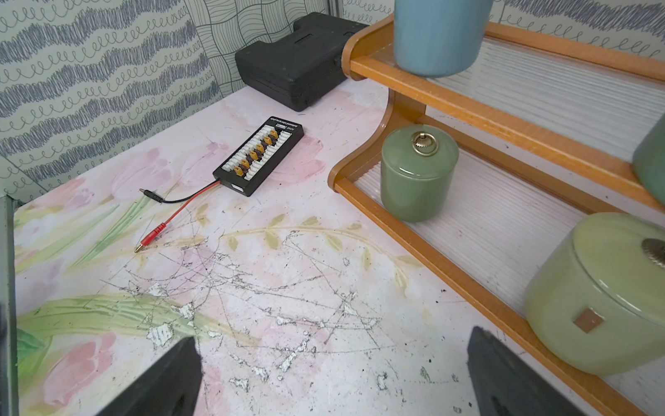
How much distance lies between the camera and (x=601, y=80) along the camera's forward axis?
0.705 feet

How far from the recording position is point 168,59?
0.50m

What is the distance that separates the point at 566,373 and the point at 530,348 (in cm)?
2.4

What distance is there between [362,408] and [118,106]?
1.899 ft

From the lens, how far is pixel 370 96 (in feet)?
1.66

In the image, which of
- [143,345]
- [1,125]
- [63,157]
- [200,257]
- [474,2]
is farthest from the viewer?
[63,157]

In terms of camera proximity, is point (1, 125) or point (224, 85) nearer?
point (1, 125)

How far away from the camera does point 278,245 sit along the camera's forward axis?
34.4 cm

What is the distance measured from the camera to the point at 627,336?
0.580ft

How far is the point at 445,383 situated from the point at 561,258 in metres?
0.13

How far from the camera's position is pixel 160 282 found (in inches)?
13.09

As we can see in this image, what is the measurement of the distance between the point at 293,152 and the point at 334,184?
0.388 ft

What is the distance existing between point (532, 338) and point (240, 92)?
22.95 inches

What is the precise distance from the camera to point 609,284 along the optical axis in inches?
6.81

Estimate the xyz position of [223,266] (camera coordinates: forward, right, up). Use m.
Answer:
(0.336, -0.130, -0.064)

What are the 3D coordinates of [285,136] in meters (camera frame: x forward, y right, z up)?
(0.438, -0.075, 0.107)

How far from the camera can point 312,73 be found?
18.61 inches

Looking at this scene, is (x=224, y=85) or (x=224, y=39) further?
(x=224, y=85)

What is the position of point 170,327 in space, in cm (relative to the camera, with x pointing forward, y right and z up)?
(30.1, -17.0, -11.6)

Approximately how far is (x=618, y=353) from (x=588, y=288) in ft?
0.16

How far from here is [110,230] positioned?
1.274 feet

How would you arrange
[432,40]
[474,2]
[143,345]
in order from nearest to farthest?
[474,2], [432,40], [143,345]

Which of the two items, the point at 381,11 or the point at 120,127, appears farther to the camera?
the point at 381,11
